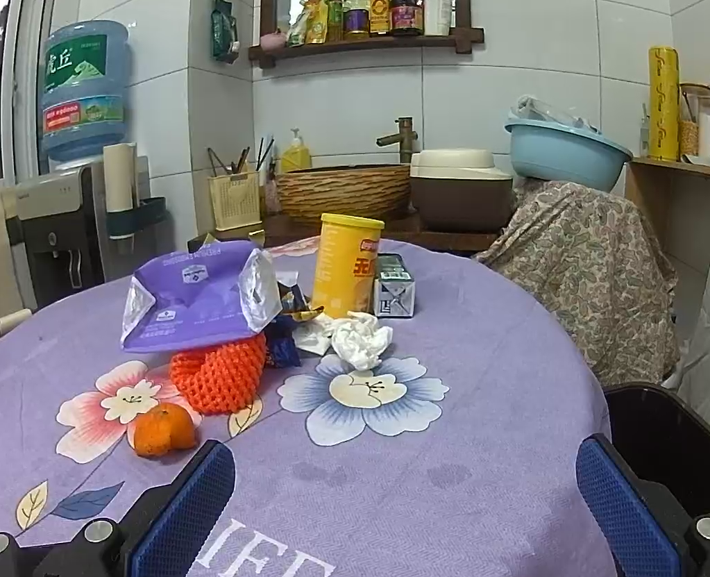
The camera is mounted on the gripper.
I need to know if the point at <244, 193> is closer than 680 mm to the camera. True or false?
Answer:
false
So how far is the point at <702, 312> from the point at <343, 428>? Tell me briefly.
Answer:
It comes to 823 mm.
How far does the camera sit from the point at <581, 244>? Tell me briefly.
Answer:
Depth: 861 mm.
